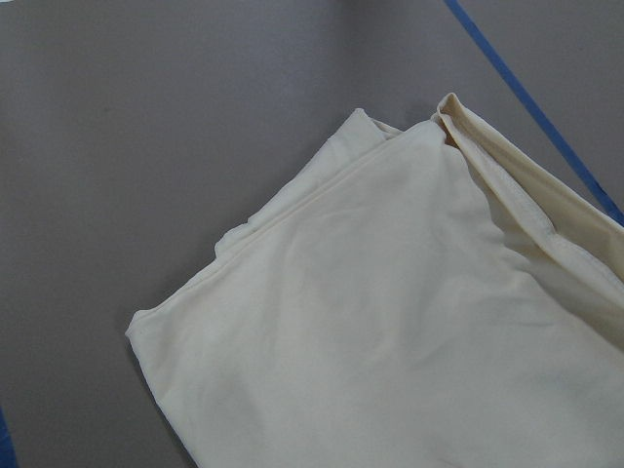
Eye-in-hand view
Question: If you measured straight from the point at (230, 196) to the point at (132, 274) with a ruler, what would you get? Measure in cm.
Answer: ~7.7 cm

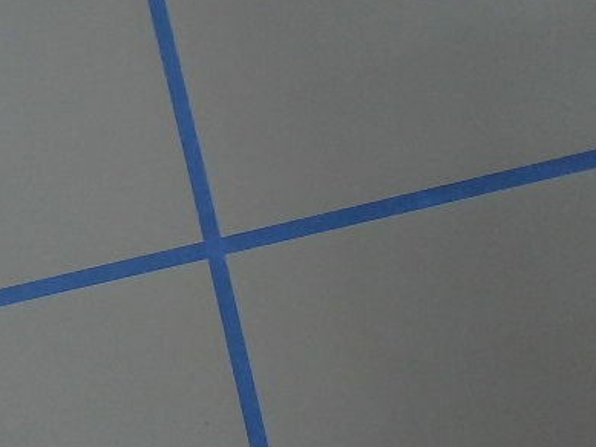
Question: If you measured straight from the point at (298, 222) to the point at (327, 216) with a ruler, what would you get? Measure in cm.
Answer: ~1.6 cm

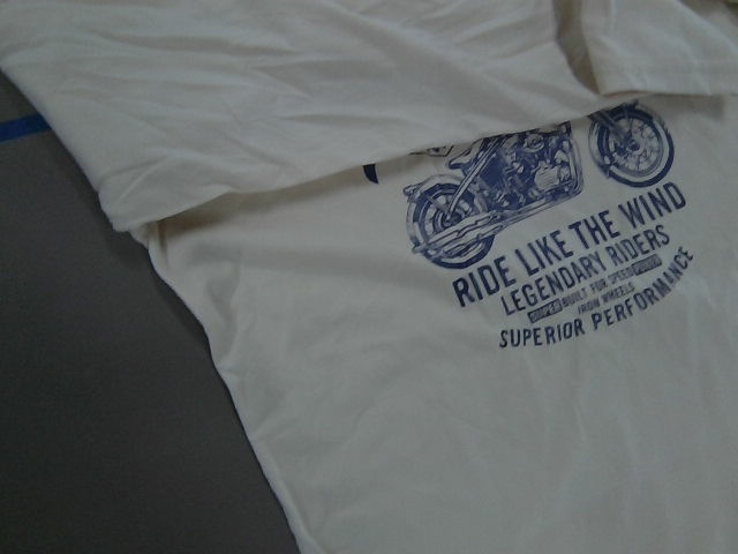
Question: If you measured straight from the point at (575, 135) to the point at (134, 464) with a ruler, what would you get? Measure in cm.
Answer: ~30.5 cm

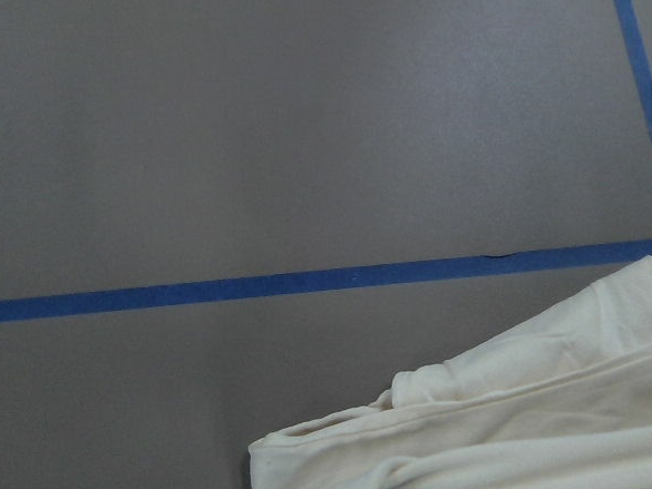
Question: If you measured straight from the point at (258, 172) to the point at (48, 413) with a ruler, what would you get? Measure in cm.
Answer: ~14.9 cm

